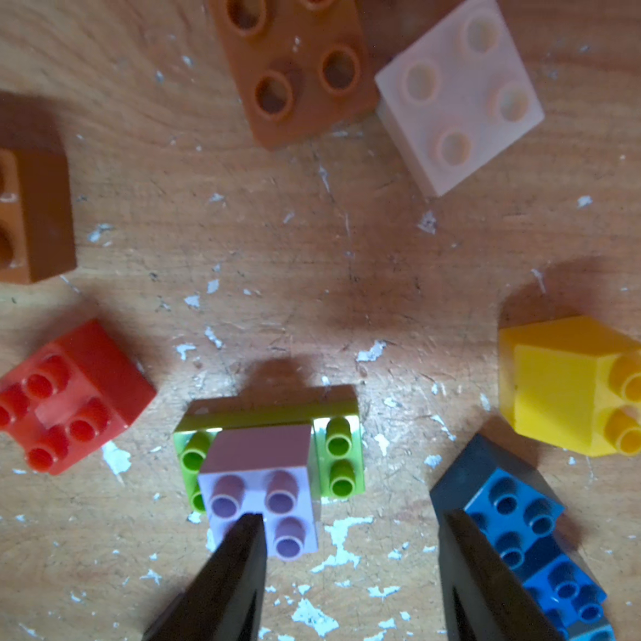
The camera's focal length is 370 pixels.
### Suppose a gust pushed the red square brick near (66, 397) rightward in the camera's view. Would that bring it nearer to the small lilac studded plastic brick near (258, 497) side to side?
yes

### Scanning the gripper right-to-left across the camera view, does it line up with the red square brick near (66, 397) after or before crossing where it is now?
after

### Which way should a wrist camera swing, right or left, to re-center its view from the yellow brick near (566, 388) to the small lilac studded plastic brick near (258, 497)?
left

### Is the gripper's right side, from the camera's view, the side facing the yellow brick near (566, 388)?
yes

